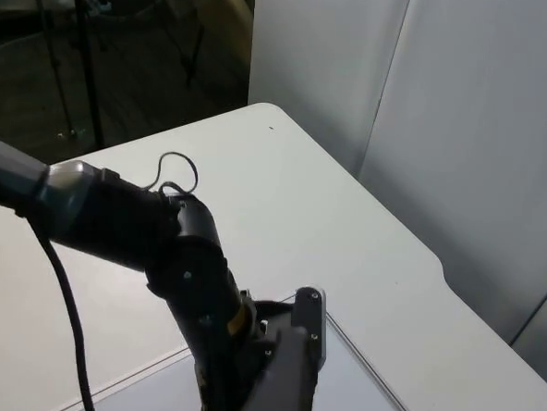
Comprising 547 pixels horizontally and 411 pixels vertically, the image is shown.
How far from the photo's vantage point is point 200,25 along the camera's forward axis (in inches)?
95.38

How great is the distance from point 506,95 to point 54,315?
66.0cm

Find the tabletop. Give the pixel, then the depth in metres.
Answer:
(285, 192), 0.968 metres

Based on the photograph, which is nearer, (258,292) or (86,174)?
(86,174)

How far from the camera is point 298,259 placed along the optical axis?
2.833 feet

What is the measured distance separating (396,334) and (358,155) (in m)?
0.393

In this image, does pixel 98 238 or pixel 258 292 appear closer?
pixel 98 238

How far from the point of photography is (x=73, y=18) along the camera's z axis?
273.6 centimetres

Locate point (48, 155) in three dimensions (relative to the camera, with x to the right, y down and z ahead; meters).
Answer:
(-0.844, -0.189, 2.136)

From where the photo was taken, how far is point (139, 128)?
91.24 inches

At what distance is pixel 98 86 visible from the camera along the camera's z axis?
2483 mm

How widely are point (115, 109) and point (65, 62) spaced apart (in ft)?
1.345

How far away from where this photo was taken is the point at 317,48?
105.9 centimetres

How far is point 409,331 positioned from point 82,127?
6.004 ft

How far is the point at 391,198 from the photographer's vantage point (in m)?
1.029

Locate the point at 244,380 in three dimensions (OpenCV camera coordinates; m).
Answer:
(-0.024, 0.146, 0.466)

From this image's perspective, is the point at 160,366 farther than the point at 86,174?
Yes

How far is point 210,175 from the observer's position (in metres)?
0.972
